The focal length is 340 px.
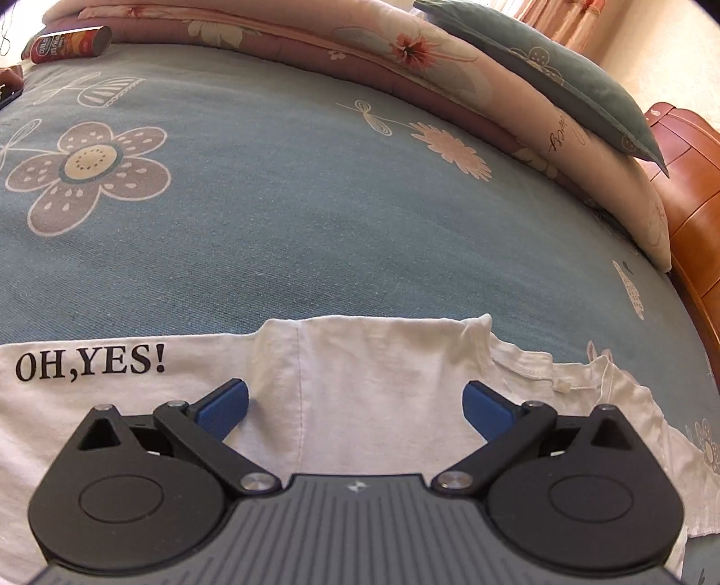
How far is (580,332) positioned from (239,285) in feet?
1.069

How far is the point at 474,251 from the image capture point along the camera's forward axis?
11.94 inches

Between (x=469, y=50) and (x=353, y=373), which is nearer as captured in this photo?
(x=353, y=373)

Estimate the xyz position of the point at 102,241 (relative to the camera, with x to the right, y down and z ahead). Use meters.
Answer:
(-0.164, -0.040, 0.168)

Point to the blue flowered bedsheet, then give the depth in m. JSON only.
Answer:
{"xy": [279, 216], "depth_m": 0.233}

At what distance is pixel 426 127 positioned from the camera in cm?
49.3

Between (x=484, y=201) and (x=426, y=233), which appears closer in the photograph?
(x=426, y=233)

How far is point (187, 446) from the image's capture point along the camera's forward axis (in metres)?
0.071

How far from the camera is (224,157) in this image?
0.258m

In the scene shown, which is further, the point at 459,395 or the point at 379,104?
the point at 379,104

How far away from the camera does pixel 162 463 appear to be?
60mm

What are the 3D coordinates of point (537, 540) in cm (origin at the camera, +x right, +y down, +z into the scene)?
(3.1, 4.0, 4.0)

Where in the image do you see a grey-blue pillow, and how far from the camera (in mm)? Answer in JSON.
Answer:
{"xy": [562, 76], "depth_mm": 516}

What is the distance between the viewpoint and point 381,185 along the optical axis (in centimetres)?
31.2

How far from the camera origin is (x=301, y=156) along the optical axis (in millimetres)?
297

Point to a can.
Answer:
(72,43)

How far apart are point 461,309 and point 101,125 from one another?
393mm

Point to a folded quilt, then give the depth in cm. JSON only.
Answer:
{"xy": [450, 59], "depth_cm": 47.1}

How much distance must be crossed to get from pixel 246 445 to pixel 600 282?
19.50 inches

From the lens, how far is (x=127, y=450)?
0.061m

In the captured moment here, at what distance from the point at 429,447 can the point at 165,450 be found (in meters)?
0.134
